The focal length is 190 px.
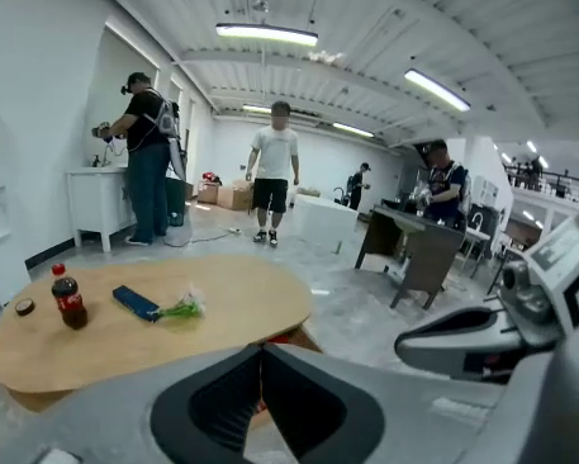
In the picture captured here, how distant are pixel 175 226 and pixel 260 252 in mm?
1351

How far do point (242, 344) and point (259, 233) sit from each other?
2.181 m

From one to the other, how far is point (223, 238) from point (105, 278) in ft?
6.150

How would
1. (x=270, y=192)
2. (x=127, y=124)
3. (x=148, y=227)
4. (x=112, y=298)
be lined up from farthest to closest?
(x=270, y=192)
(x=148, y=227)
(x=127, y=124)
(x=112, y=298)

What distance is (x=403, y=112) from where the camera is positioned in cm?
376.9

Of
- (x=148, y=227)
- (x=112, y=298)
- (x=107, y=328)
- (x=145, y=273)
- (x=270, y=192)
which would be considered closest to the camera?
(x=107, y=328)

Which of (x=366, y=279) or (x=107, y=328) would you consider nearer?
(x=107, y=328)

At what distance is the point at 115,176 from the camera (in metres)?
1.358

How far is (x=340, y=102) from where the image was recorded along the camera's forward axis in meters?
4.173

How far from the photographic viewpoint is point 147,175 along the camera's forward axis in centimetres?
148.3

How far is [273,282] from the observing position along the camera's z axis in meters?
0.682

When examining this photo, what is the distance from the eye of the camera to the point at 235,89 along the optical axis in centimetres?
408.7

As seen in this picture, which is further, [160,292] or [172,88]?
[172,88]

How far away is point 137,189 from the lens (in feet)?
4.835

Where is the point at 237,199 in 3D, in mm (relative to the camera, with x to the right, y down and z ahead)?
(-1149, -739, 4167)

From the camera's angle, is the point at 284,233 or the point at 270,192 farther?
the point at 284,233

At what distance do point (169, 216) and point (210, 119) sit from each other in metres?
4.069

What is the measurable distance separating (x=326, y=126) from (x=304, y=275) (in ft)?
17.195

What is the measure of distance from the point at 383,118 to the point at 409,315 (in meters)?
4.951

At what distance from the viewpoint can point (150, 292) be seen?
1.486 feet

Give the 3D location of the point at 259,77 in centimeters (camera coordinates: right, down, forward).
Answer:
(-54.6, -328.3, 348.9)

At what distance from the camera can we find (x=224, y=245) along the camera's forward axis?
6.928 feet

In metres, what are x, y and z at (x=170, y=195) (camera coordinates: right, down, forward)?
(-1.673, -0.548, 2.406)
